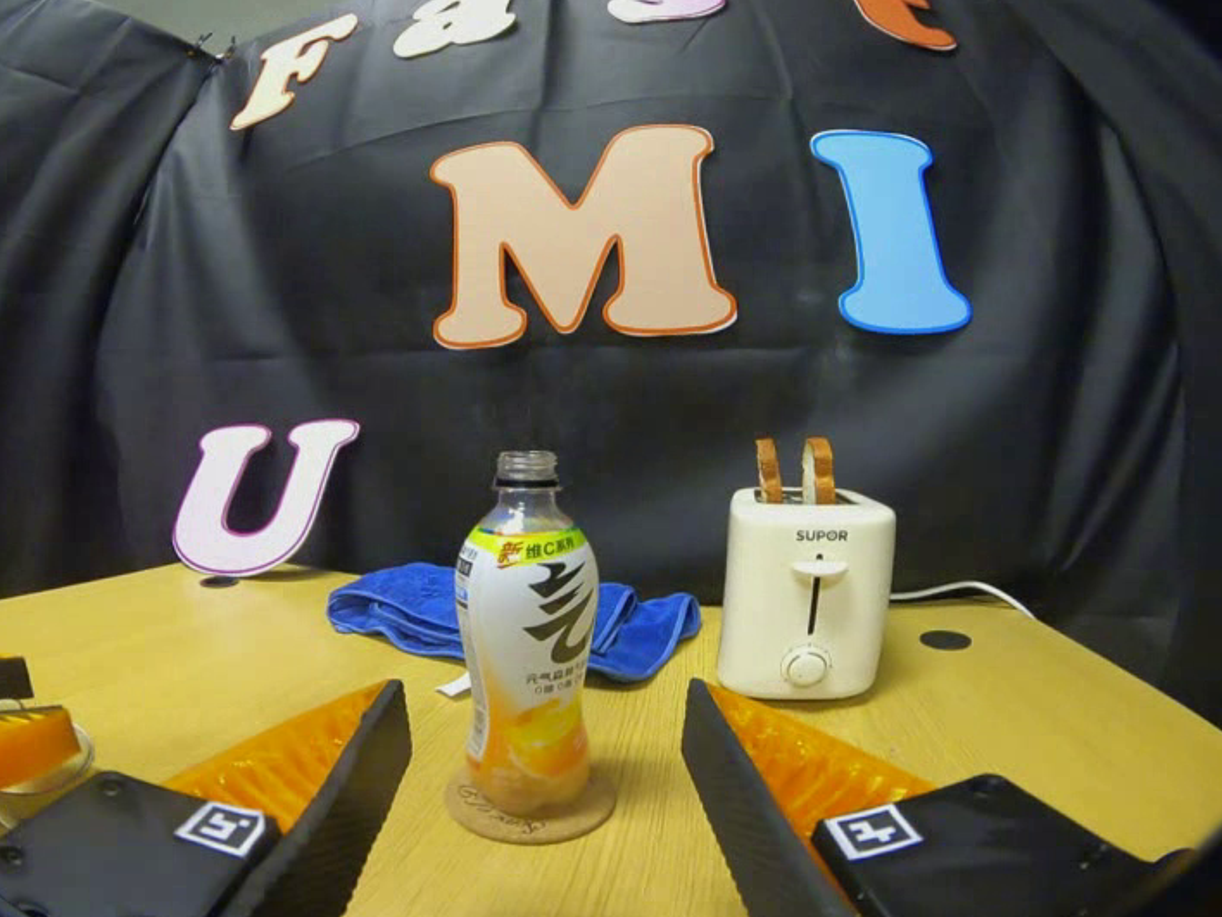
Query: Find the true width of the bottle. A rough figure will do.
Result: approx. 2 in
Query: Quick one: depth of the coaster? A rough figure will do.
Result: approx. 9 in
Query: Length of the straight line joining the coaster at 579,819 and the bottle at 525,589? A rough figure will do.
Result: approx. 6 in
